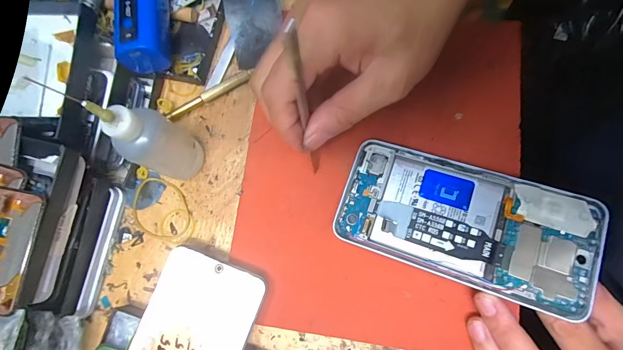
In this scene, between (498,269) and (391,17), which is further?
(498,269)

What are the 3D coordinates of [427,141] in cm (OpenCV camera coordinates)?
(8.9, -2.6, 25.6)

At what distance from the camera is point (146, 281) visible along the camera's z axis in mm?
258

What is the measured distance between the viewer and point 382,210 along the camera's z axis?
0.237 meters

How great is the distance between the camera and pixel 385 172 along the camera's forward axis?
9.66 inches

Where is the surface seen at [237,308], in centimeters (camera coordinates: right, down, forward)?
(-5.1, 9.2, 23.0)

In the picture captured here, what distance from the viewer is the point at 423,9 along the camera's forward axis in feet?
0.585

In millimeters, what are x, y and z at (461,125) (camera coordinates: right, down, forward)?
(114, -38, 255)

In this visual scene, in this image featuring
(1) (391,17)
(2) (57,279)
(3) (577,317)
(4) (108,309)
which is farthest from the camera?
(4) (108,309)

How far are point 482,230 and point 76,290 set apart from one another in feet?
0.939

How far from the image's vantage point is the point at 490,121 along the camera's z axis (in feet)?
0.829

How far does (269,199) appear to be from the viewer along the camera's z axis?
25.9cm

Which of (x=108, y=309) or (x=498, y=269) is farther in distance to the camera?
(x=108, y=309)

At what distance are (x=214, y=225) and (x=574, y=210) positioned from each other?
9.82 inches

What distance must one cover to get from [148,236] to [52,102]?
12.0 centimetres

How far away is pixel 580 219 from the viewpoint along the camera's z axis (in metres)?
0.211

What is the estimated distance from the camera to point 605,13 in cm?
63.0

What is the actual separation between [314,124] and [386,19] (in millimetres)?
70

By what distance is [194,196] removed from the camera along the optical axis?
0.270m

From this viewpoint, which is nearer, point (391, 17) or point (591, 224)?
point (391, 17)

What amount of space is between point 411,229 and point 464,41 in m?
0.158

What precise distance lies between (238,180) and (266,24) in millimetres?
126

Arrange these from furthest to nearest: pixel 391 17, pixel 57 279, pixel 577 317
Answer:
1. pixel 57 279
2. pixel 577 317
3. pixel 391 17
